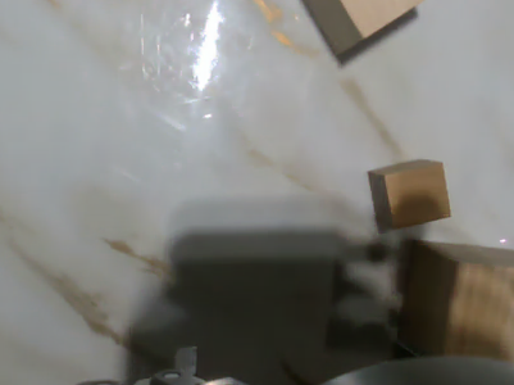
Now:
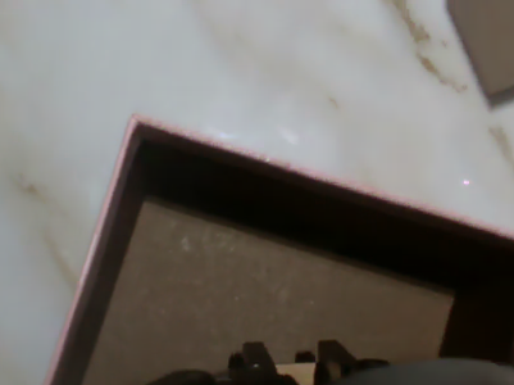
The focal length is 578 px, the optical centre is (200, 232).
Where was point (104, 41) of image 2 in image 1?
[12, 80]
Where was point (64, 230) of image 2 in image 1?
[25, 238]
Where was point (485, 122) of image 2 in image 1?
[337, 78]
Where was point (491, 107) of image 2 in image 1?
[341, 63]
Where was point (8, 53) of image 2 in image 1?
out of view
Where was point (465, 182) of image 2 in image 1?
[328, 133]
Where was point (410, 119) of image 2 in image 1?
[276, 90]
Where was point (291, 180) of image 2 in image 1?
moved
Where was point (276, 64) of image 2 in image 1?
[157, 67]
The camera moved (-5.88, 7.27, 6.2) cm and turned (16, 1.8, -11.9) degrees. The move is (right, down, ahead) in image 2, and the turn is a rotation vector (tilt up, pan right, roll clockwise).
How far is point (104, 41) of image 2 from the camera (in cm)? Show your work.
Same point in image 1: (12, 80)
Lens distortion: small
Corrected for the turn = (12, 80) rotated by (-16, -1.8, 11.9) degrees = (18, 207)
Parallax in y = 207 - 41 = 166 px
Pixels from centre = 207 - 232 = -25 px
Depth = (focal length * move down - pixels from centre * move ahead) / parallax = (578 * 7.27 - (-25) * 6.2) / 166 = (4202.06 - (-155)) / 166 = 4357.06 / 166 = 26.2 cm
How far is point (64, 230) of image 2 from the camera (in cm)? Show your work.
Same point in image 1: (25, 238)
Lens distortion: small
Corrected for the turn = (25, 238) rotated by (-16, -1.8, 11.9) degrees = (-16, 363)
Parallax in y = 363 - 230 = 133 px
Pixels from centre = 363 - 232 = 131 px
Depth = (focal length * move down - pixels from centre * move ahead) / parallax = (578 * 7.27 - 131 * 6.2) / 133 = (4202.06 - 812.2) / 133 = 3389.86 / 133 = 25.5 cm
